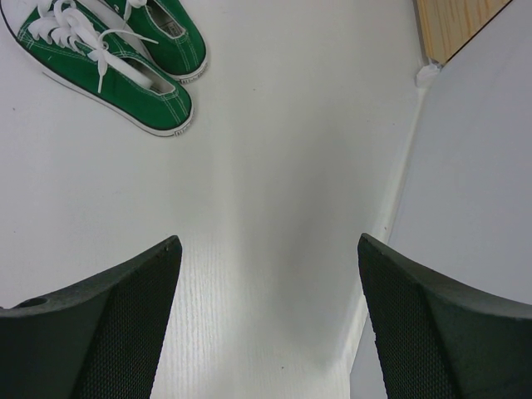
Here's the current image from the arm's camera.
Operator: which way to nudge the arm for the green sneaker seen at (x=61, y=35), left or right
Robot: Left for the green sneaker seen at (x=61, y=35).
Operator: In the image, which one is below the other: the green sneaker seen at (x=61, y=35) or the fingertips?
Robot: In the image, the fingertips are below the green sneaker seen at (x=61, y=35).
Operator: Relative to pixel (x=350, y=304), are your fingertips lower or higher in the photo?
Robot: The fingertips are higher in the photo.
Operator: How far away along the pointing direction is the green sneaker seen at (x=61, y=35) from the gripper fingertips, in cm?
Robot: Approximately 26.6cm.
